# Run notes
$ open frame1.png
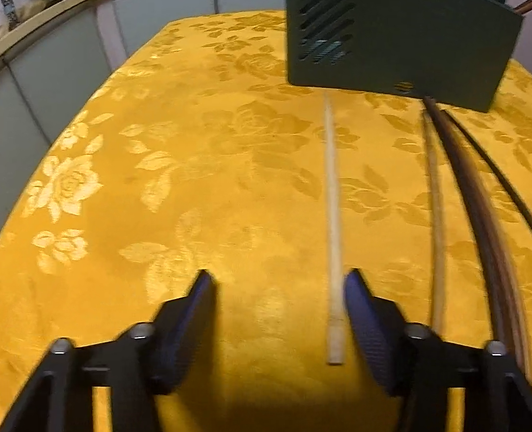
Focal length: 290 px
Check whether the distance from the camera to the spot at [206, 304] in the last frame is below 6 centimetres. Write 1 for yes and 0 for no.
0
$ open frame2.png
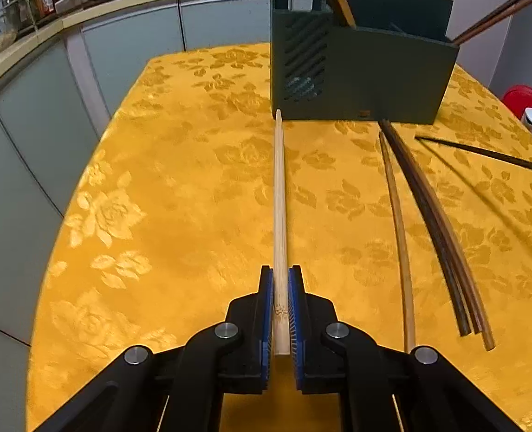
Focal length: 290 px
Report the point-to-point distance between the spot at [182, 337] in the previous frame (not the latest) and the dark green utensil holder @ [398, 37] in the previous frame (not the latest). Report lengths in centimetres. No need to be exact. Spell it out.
Twenty-four centimetres.
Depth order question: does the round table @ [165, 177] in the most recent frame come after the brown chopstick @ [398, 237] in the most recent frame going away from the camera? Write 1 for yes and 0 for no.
1
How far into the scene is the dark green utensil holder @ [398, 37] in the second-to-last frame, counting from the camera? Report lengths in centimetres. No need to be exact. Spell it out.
Eighteen centimetres.
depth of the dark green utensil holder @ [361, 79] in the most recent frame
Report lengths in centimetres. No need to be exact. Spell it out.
Twenty-seven centimetres.
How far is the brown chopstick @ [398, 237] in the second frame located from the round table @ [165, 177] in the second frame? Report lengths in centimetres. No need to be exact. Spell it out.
Twenty-one centimetres.
